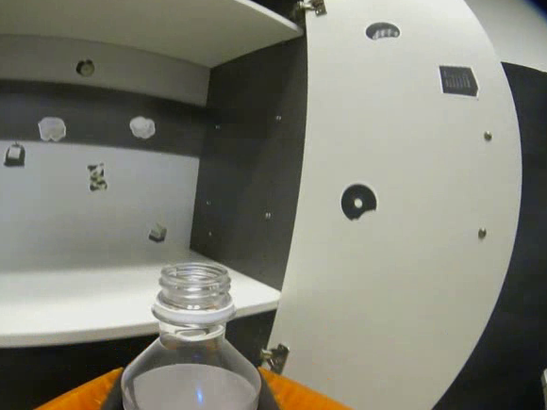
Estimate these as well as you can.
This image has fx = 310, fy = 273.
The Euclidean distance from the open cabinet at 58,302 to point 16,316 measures 5 cm.
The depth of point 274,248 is 40 cm.
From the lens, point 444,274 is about 24 cm away.
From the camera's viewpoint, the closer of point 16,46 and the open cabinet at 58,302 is the open cabinet at 58,302.
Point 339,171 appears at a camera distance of 33 cm.
